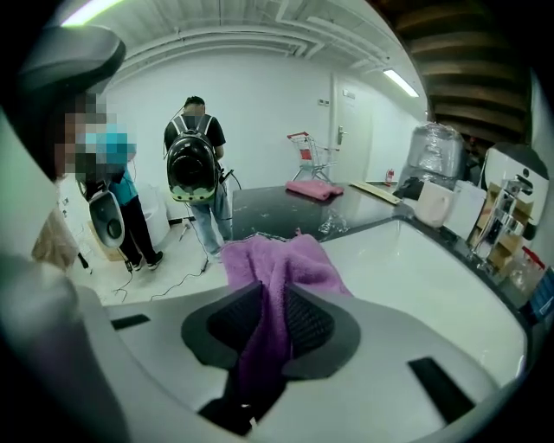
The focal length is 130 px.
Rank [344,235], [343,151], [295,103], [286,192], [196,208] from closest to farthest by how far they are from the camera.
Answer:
[344,235] < [286,192] < [196,208] < [295,103] < [343,151]

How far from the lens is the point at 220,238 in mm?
1400

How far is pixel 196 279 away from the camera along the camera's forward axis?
1.12 metres

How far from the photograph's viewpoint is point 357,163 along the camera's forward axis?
7.557ft

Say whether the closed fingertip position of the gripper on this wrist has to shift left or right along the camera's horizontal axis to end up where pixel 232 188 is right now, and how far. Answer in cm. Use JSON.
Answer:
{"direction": "left", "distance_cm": 64.6}

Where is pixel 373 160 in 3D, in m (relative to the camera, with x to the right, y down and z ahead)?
(2.194, -1.272, 2.366)

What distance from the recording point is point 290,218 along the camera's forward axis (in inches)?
9.94

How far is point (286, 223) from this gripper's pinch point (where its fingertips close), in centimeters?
14.0

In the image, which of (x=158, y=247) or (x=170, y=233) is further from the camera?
(x=170, y=233)

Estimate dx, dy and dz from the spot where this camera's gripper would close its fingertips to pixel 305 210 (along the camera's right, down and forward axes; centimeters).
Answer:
(7.3, -6.8, 17.4)

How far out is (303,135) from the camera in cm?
151.8

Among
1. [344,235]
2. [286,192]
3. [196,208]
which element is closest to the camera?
[344,235]

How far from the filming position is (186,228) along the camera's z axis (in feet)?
5.78

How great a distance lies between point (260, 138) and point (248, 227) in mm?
1893

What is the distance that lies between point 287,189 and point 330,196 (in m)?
0.13

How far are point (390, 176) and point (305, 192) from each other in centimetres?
378.4

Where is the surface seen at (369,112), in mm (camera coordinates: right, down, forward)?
(1874, -2099, 1826)

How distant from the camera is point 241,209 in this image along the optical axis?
0.28 metres

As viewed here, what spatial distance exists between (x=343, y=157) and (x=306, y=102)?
118.0 centimetres

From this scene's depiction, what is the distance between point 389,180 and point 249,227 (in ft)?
13.04

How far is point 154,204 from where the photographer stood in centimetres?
141.6

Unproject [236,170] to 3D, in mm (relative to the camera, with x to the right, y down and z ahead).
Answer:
(-563, -707, 1837)

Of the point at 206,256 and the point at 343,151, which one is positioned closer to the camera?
the point at 206,256

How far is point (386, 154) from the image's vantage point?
93.33 inches

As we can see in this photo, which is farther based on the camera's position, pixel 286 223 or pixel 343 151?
pixel 343 151

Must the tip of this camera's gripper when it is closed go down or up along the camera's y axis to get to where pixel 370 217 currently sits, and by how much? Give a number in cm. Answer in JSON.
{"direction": "up", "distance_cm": 5.3}

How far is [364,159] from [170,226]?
3909 mm
